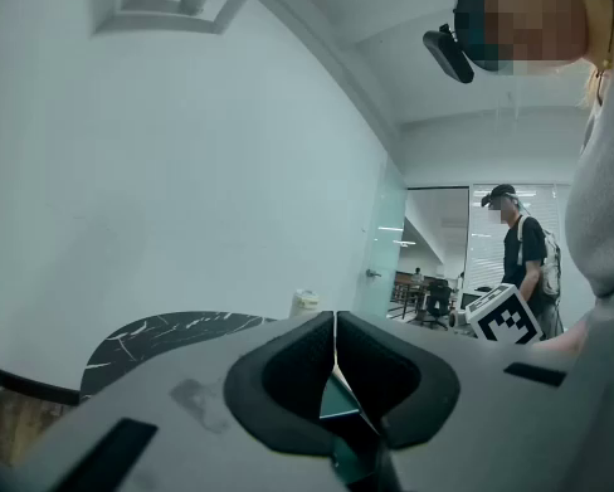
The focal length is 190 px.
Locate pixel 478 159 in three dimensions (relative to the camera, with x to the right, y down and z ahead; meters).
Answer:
(2.189, -1.062, 1.691)

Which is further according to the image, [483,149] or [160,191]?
[483,149]

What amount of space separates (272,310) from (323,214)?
738 millimetres

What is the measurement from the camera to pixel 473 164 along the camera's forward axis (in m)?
1.741

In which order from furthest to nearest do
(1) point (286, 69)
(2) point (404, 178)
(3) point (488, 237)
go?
(2) point (404, 178), (3) point (488, 237), (1) point (286, 69)

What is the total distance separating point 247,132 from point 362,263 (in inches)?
59.42

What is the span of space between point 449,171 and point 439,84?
3.850 ft

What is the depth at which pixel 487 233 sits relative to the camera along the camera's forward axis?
1613 millimetres

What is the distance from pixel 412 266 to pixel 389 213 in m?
2.076

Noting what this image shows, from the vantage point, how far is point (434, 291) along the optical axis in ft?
11.636

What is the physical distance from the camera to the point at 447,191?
229.3 cm

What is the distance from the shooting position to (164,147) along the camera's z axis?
0.650m

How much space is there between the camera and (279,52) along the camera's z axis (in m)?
0.869

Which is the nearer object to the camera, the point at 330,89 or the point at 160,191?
the point at 160,191

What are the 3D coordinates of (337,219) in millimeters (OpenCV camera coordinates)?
(244, -209, 1482)

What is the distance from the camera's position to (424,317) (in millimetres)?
3780

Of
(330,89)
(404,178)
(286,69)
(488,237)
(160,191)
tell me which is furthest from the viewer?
(404,178)

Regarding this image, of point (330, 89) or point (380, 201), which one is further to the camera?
point (380, 201)

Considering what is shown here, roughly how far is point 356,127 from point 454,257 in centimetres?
295.8

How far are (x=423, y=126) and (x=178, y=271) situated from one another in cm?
343.1

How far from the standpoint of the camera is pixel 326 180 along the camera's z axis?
133.2cm

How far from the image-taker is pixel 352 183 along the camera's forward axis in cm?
156.2

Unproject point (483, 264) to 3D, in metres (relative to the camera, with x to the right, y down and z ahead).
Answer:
(1.940, 0.278, 1.607)
